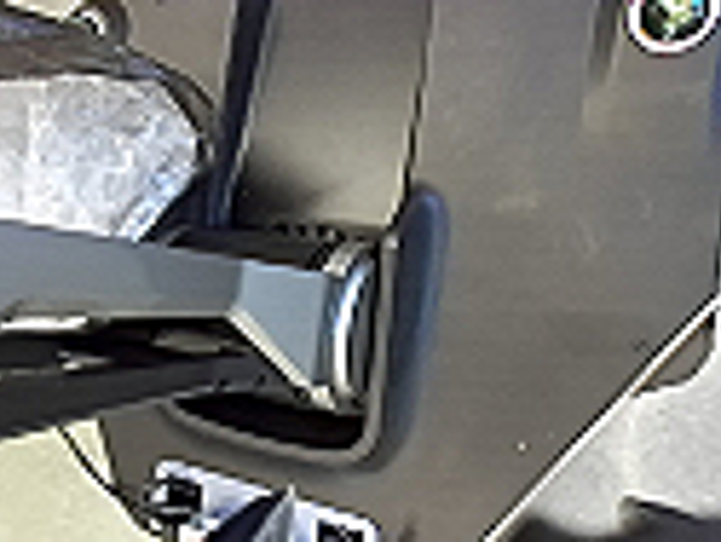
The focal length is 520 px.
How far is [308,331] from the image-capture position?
1.045 feet

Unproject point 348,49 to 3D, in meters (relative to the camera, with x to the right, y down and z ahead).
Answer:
(-0.010, -0.197, 0.462)

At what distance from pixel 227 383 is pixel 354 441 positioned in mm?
145

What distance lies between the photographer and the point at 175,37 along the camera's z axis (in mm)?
514

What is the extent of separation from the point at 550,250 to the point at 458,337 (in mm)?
91

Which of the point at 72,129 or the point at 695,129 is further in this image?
the point at 695,129

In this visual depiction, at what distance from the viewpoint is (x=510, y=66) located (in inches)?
15.14

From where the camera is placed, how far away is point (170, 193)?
366 millimetres

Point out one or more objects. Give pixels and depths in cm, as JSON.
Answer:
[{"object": "bag", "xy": [49, 147], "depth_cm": 28.2}]

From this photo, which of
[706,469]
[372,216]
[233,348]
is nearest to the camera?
[233,348]

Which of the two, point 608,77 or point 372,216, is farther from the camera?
point 372,216

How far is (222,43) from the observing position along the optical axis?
49.5 cm

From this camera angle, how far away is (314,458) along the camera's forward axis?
40.3 cm

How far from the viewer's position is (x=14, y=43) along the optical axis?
27.3 centimetres

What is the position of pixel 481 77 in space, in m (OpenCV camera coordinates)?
(0.092, -0.147, 0.392)

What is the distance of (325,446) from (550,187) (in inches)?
10.07

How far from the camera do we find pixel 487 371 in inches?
14.83

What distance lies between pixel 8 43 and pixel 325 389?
10.25 inches
